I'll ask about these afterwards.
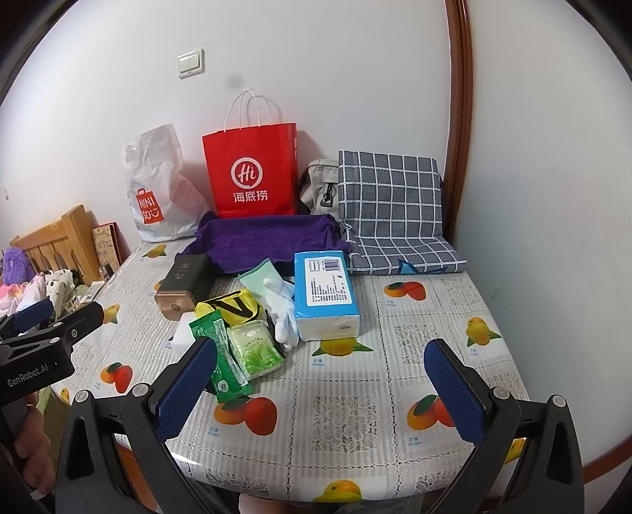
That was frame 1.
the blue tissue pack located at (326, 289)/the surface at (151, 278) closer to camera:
The blue tissue pack located at (326, 289).
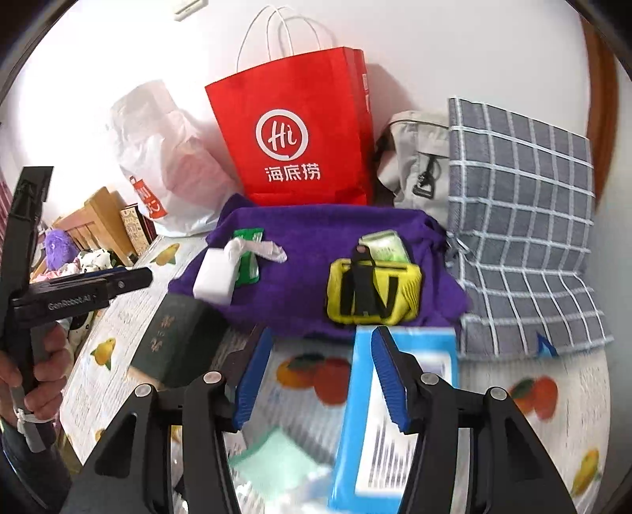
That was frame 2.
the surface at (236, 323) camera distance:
10.5 inches.
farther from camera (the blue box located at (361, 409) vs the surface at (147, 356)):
The surface at (147, 356).
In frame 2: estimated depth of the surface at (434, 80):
11.2 inches.
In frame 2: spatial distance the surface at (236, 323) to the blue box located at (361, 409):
6.9 inches.
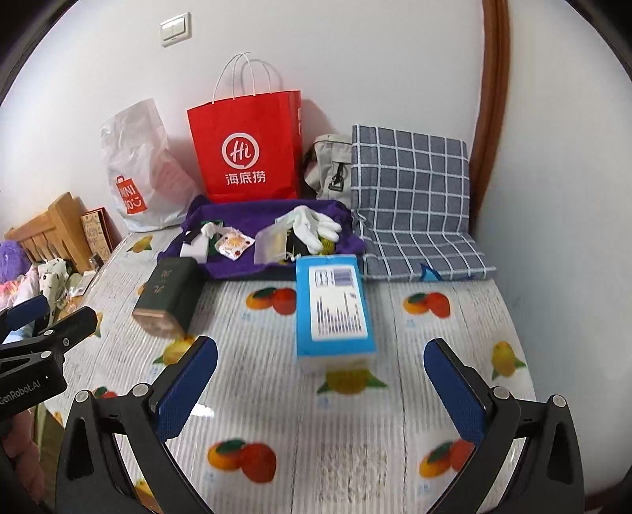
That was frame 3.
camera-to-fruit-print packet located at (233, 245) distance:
17.8 inches.
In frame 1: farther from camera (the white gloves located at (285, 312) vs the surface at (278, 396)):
The white gloves located at (285, 312).
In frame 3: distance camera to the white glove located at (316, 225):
16.3 inches.
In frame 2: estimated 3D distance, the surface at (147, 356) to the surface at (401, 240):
13.5 inches.
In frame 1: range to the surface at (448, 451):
8.0 inches.
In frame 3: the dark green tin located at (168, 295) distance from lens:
11.7 inches.
